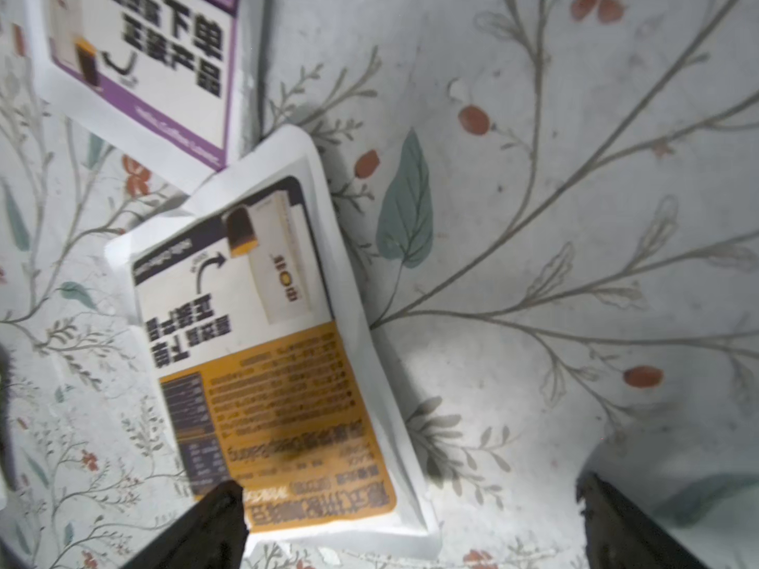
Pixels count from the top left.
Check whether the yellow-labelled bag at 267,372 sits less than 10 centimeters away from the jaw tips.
yes
